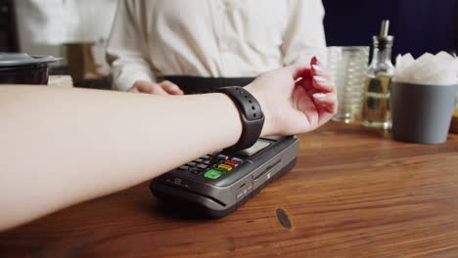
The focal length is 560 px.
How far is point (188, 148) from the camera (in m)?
0.52
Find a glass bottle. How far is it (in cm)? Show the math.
Position in the image: (379, 82)
Edges: (375, 127), (385, 21)
Apparent size = sqrt((385 - 375)**2 + (127 - 21)**2) = 106 px
Physical size ~ 16.9 cm
Depth = focal length * physical size / apparent size = 560 * 16.9 / 106 = 89.3 cm
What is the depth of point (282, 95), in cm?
64.1
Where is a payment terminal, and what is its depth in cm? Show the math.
Position in the image: (226, 177)
Edges: (160, 198), (297, 151)
Apparent size = sqrt((297 - 160)**2 + (198 - 151)**2) = 145 px
Physical size ~ 13.9 cm
Depth = focal length * physical size / apparent size = 560 * 13.9 / 145 = 53.7 cm
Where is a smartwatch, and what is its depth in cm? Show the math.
Position in the image: (246, 116)
Edges: (240, 87), (251, 146)
Apparent size = sqrt((251 - 240)**2 + (146 - 87)**2) = 60 px
Physical size ~ 6.1 cm
Depth = focal length * physical size / apparent size = 560 * 6.1 / 60 = 56.9 cm
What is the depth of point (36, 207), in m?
0.44
